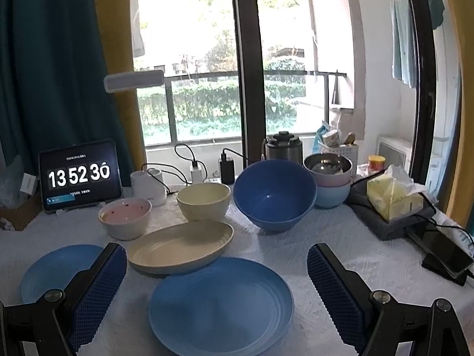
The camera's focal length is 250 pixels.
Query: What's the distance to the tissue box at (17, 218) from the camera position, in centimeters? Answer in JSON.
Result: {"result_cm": 47.9}
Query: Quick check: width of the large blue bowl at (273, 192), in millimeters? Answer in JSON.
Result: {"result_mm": 156}
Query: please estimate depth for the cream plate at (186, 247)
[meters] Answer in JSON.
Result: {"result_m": 0.451}
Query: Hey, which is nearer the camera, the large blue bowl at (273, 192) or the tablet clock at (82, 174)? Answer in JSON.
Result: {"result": "large blue bowl"}
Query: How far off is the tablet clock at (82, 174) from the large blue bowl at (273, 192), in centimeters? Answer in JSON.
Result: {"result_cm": 51.2}
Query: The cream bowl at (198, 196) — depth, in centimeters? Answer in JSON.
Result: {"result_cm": 57.9}
